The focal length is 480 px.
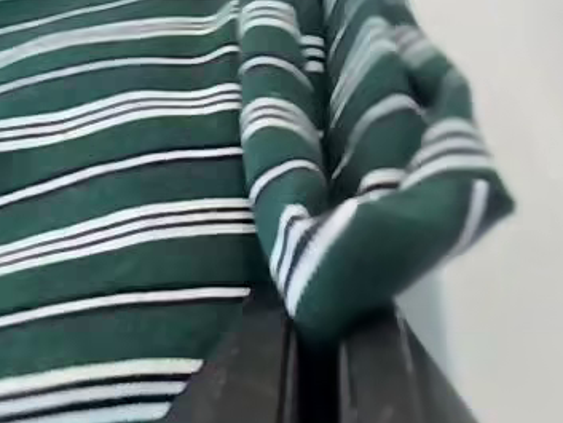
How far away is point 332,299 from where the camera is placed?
0.067 m

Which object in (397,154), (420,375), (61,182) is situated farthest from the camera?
(61,182)

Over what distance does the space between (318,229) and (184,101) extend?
74mm

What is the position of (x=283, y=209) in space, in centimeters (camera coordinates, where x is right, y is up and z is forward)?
(0.0, 0.0, 8.0)

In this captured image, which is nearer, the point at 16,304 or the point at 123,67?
the point at 16,304

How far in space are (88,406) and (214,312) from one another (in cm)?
2.7

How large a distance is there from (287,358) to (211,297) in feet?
0.106

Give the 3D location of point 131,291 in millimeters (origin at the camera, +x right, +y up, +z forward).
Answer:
(-30, -16, 97)

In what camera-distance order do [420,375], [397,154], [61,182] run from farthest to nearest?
[61,182] > [397,154] > [420,375]

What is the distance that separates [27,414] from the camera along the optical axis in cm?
8.8

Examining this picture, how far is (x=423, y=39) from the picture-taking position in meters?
0.117

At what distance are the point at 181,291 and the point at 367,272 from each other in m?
0.043

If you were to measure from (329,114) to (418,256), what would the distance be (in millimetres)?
46

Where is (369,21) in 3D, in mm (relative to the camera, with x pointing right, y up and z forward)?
(21, 45, 116)

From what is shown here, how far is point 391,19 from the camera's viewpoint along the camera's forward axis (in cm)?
12.0

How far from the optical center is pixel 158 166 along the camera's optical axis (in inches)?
4.58

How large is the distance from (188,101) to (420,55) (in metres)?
0.059

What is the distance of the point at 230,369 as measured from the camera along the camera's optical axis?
6.3 centimetres

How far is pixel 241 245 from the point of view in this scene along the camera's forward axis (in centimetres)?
9.9

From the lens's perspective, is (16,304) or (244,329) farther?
(16,304)

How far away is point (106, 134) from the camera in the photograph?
126 mm

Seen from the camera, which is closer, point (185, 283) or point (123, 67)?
point (185, 283)

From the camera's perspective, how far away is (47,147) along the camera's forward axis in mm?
127
